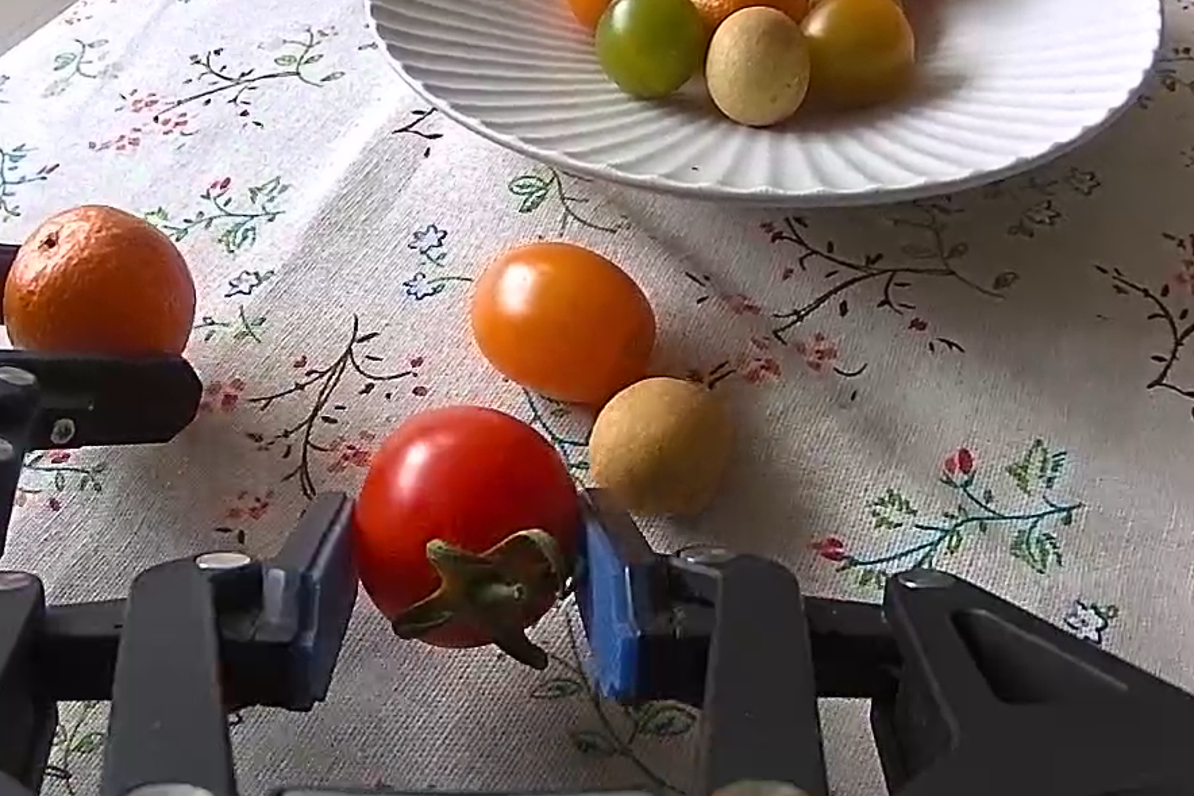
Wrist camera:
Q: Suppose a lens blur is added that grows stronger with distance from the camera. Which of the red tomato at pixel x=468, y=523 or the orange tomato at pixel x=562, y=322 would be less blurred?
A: the red tomato
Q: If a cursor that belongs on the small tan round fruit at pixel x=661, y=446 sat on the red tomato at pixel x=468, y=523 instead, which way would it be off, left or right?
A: left
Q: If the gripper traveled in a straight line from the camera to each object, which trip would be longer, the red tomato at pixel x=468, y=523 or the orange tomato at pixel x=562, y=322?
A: the orange tomato
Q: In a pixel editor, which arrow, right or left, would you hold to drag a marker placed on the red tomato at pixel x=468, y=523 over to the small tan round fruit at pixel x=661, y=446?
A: right
